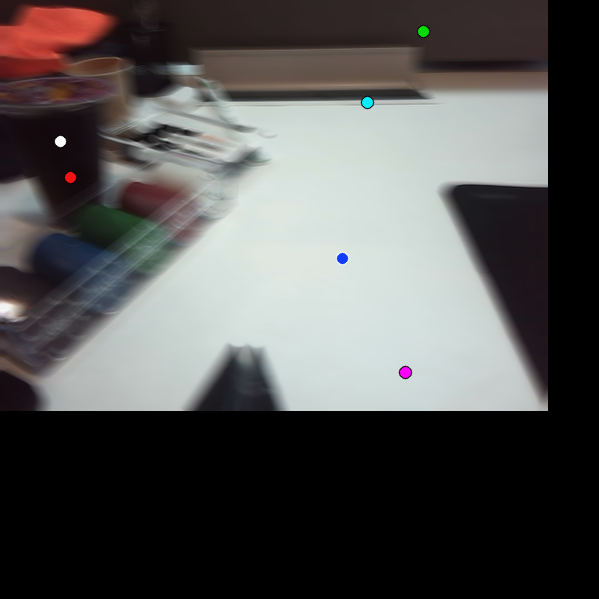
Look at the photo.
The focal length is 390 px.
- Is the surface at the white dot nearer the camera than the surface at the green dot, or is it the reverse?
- The surface at the white dot
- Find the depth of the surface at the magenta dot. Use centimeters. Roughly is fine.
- 23 cm
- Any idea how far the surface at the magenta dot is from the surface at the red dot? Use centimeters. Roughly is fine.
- 28 cm
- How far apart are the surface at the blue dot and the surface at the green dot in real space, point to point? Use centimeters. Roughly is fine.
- 51 cm
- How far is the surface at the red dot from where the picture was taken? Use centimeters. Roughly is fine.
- 32 cm
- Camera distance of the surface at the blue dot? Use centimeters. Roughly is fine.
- 31 cm
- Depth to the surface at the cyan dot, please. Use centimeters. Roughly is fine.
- 59 cm
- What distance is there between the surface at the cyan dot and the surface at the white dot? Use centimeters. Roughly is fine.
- 43 cm
